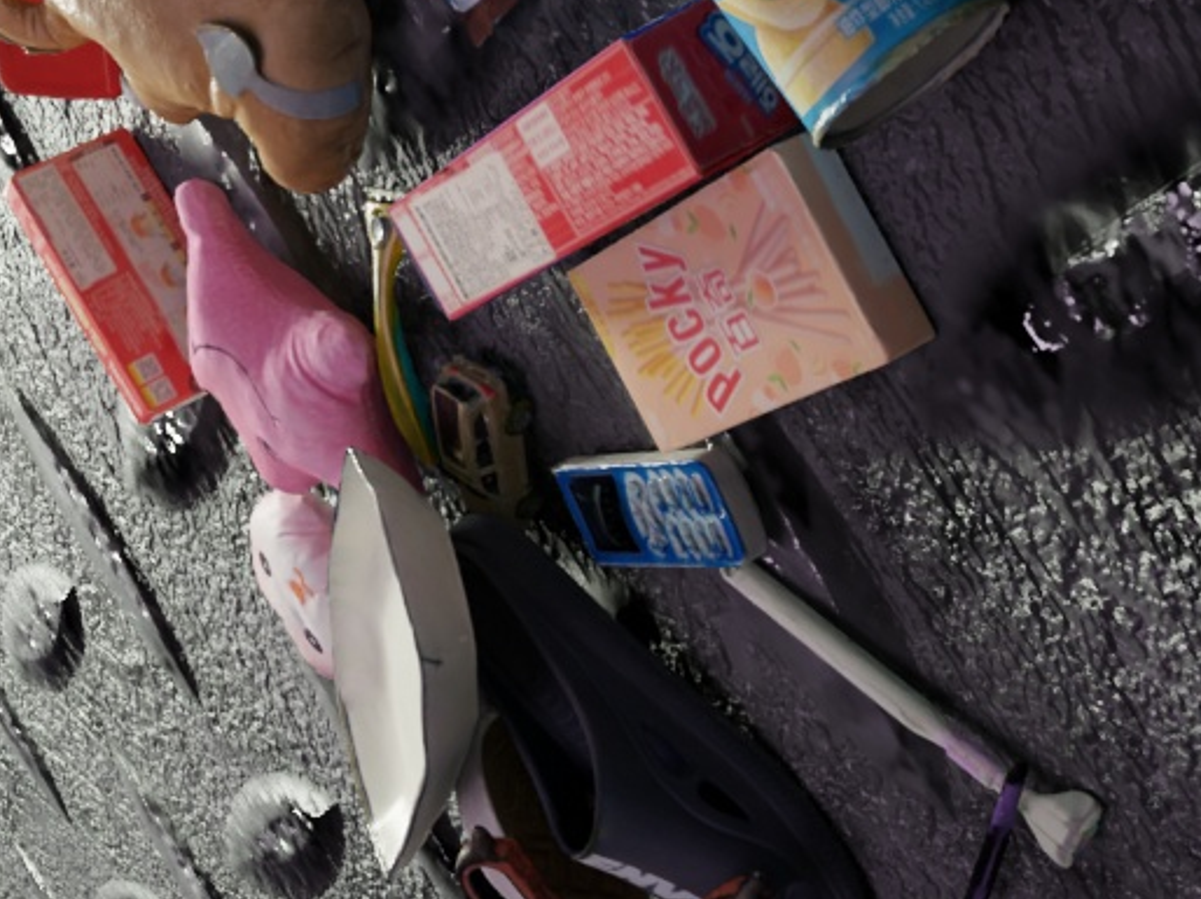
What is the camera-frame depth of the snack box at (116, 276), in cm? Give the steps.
Edges: (60, 153), (195, 400)
True size across the line of sight ≈ 15.4 cm
Apparent size = sqrt((195 - 60)^2 + (400 - 153)^2) = 281 px
Focal length ≈ 2140 px
Distance = focal length * true size / apparent size = 2140 * 15.4 / 281 = 117.3 cm
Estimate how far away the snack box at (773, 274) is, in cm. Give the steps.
Edges: (615, 371), (880, 227)
True size across the line of sight ≈ 11.1 cm
Apparent size = sqrt((880 - 615)^2 + (371 - 227)^2) = 302 px
Distance = focal length * true size / apparent size = 2140 * 11.1 / 302 = 78.7 cm
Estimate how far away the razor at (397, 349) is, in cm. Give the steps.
Edges: (376, 191), (420, 466)
True size across the line of sight ≈ 12.7 cm
Apparent size = sqrt((420 - 376)^2 + (466 - 191)^2) = 278 px
Distance = focal length * true size / apparent size = 2140 * 12.7 / 278 = 97.8 cm
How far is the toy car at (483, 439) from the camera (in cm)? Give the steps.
Edges: (475, 358), (485, 511)
True size across the line of sight ≈ 7.0 cm
Apparent size = sqrt((485 - 475)^2 + (511 - 358)^2) = 153 px
Distance = focal length * true size / apparent size = 2140 * 7.0 / 153 = 97.9 cm
